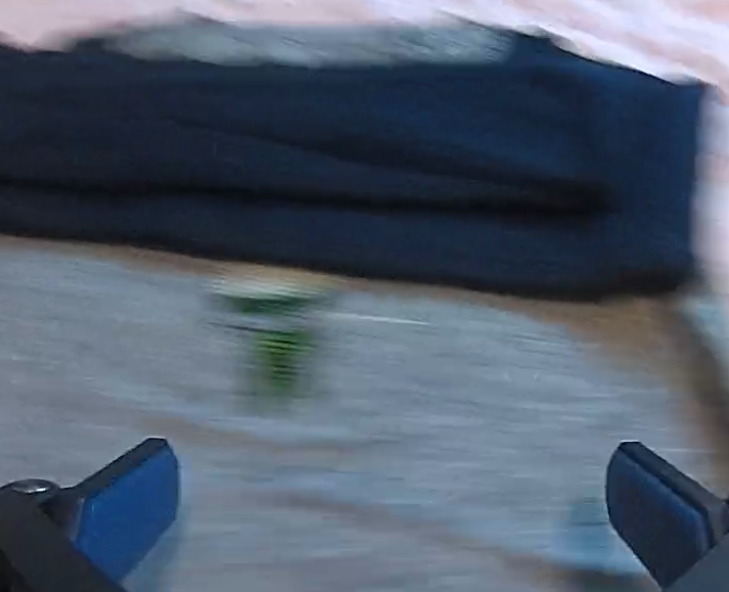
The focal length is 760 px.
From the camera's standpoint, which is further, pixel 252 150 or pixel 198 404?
pixel 252 150

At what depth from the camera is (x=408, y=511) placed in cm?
16.2

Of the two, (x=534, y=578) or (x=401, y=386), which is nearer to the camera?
(x=534, y=578)

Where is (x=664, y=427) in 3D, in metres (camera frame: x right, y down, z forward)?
(0.074, 0.033, 0.176)

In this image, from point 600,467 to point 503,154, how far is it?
12.4cm

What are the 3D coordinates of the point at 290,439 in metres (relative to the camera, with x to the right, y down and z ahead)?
(-0.018, 0.034, 0.181)

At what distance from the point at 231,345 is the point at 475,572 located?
0.309 feet

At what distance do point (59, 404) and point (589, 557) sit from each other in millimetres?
140

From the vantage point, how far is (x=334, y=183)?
25.7cm

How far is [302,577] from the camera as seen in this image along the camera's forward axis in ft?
0.49

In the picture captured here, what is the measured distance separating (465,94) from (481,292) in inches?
4.27

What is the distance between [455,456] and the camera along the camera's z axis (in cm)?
17.3

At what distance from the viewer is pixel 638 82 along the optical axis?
0.30m

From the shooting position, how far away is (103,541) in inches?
4.03

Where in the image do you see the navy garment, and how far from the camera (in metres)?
(301,170), 0.265 metres

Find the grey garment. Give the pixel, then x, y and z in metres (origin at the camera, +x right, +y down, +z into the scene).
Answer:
[97,388], at (-0.072, 0.025, 0.196)

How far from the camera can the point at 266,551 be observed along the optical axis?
0.16m

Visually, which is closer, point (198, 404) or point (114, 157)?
point (198, 404)

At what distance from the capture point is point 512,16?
1.299 ft
